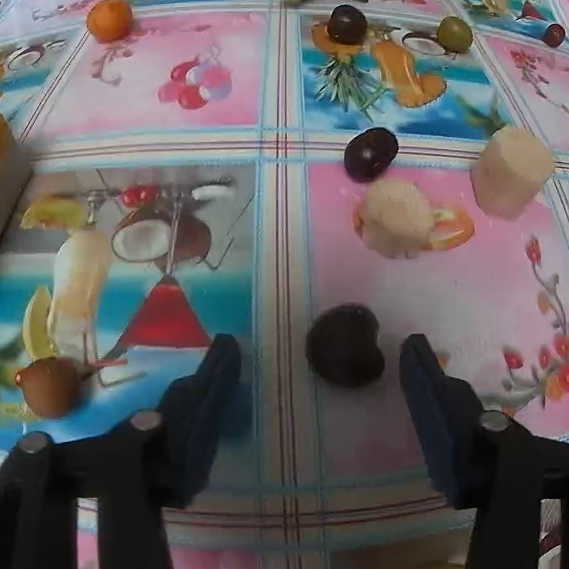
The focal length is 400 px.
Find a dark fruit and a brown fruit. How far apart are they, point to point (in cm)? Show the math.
Dark fruit: pixel (345, 345), depth ≈ 11.4 cm
Brown fruit: pixel (50, 384), depth ≈ 9.6 cm
Offset in the image plane ≈ 9.1 cm
Depth offset = 11.4 - 9.6 = 1.8 cm
Total distance = √(offset in the image plane² + depth offset²) = √(9.1² + 1.8²) = 9.3 cm
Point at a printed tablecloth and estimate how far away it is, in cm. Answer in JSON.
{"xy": [208, 86], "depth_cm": 19.5}
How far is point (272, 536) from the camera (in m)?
0.097
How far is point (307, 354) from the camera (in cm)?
12.1
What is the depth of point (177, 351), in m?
0.125
